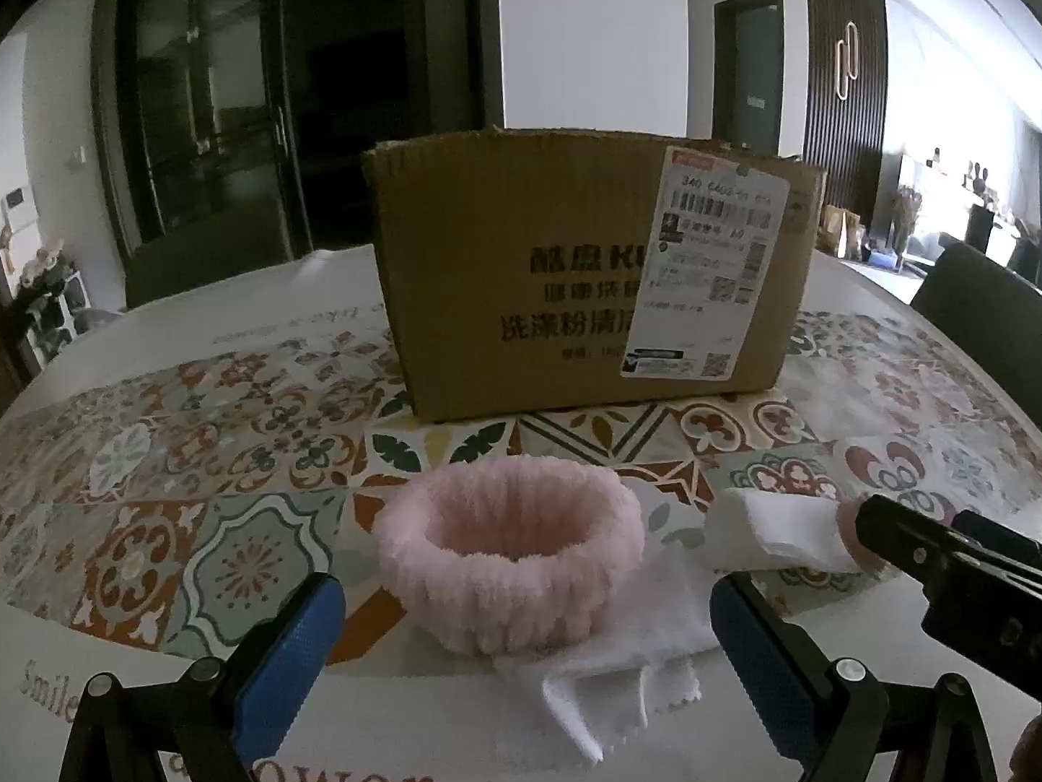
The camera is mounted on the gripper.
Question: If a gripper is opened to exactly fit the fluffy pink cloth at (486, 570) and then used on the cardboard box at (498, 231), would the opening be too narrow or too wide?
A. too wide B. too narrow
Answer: B. too narrow

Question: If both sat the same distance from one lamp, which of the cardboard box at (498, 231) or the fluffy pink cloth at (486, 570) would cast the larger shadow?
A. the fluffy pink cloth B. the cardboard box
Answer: B. the cardboard box

